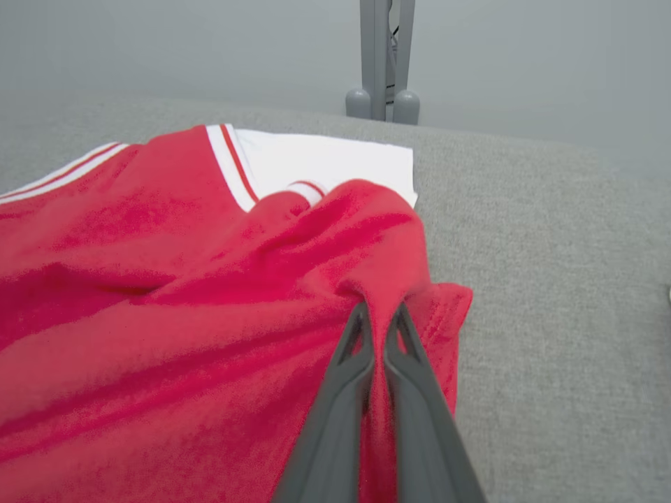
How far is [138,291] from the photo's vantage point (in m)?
0.16

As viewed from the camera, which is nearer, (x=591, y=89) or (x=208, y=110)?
(x=208, y=110)

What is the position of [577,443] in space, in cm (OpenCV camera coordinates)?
(9.2, 7.3, 11.6)

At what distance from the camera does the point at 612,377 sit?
0.13 metres

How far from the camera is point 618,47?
0.39m

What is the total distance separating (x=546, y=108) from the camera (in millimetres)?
470

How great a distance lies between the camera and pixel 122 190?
0.640 ft

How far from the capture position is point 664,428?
0.12 meters

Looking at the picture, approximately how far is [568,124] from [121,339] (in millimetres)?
582

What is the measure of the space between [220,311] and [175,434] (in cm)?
4.6

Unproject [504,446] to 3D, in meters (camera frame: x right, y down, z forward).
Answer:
(0.063, 0.073, 0.117)

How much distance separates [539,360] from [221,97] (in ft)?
1.97

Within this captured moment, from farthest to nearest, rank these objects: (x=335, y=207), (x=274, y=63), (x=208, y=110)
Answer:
(x=274, y=63) > (x=208, y=110) > (x=335, y=207)

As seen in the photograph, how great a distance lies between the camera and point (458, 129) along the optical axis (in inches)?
20.98

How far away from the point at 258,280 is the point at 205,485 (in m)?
0.08

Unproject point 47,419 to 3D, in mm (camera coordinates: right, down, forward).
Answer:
(-103, 60, 127)

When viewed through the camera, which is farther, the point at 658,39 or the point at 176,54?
the point at 176,54

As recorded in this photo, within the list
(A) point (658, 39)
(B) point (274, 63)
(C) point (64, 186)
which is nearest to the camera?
(C) point (64, 186)

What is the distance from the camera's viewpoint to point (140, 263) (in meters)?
0.16

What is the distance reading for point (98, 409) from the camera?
0.420ft

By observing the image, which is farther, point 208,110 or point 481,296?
point 208,110

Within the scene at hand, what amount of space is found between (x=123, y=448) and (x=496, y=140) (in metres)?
0.28

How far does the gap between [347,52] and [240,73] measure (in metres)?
0.17
